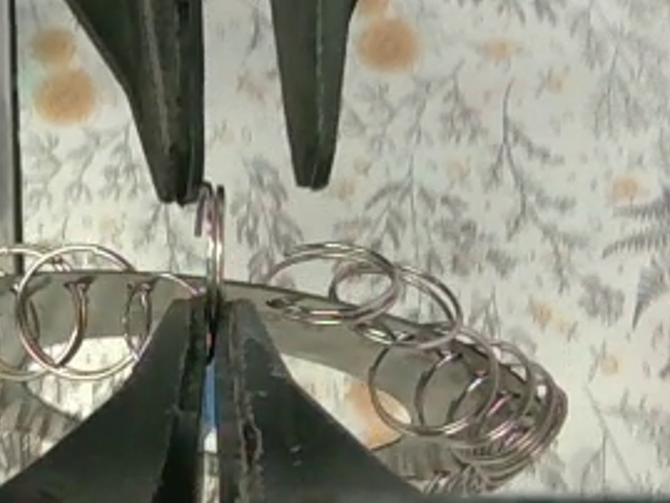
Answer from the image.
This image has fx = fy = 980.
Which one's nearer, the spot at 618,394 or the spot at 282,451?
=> the spot at 282,451
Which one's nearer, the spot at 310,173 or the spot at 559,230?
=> the spot at 310,173
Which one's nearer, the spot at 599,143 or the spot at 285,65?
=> the spot at 285,65
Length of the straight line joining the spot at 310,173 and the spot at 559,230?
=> 41.9 cm
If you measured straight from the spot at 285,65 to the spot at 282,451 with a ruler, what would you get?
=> 10.4 cm
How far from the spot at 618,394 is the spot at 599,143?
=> 15.3 cm
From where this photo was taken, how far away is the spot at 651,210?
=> 57.2 cm
